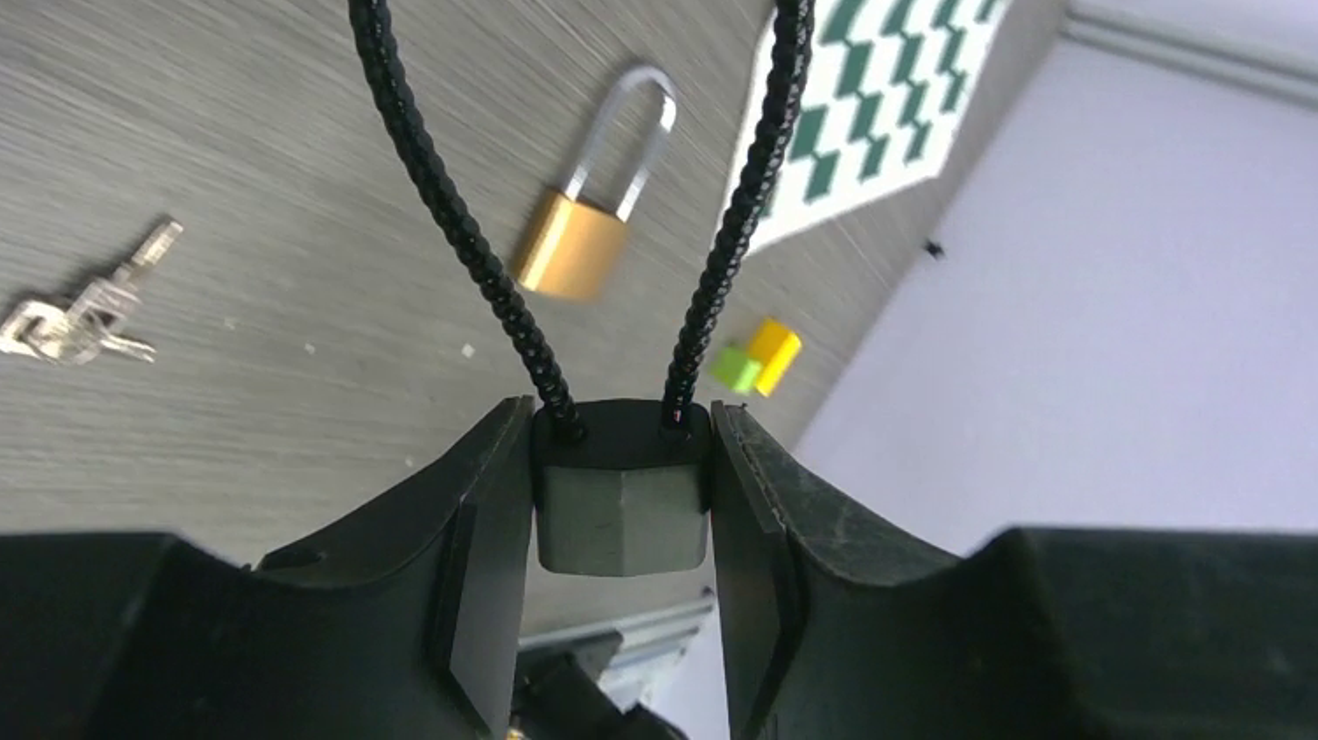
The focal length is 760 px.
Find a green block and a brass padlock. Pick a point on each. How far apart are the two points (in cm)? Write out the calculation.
Green block: pixel (736, 367), depth ~ 54.7 cm
Brass padlock: pixel (571, 249), depth ~ 35.1 cm
Gap across the image ~ 12.3 cm
Depth gap = 54.7 - 35.1 = 19.6 cm
Straight-line distance = sqrt(gap across the image**2 + depth gap**2) = sqrt(12.3**2 + 19.6**2) = 23.1 cm
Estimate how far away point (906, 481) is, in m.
0.78
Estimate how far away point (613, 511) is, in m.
0.13
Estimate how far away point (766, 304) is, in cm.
56.6
